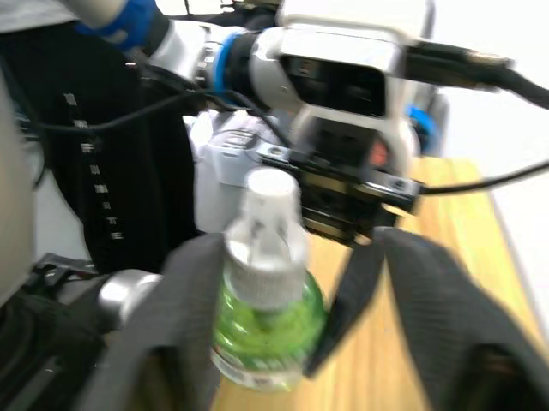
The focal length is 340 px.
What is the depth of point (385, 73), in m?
0.111
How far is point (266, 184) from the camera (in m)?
0.094
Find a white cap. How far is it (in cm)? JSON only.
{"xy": [266, 240], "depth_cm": 9.5}
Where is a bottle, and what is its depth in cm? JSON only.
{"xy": [271, 312], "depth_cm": 10.6}
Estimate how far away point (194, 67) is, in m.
0.279
